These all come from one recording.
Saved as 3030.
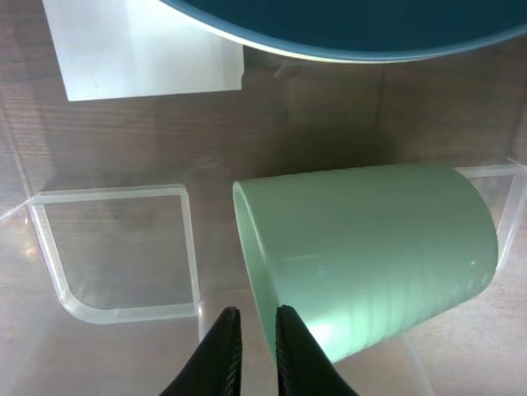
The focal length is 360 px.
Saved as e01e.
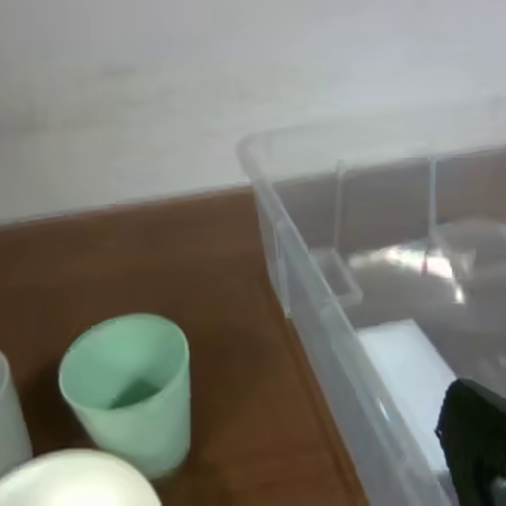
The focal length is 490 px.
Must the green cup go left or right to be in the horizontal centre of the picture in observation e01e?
right
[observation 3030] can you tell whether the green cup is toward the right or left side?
right
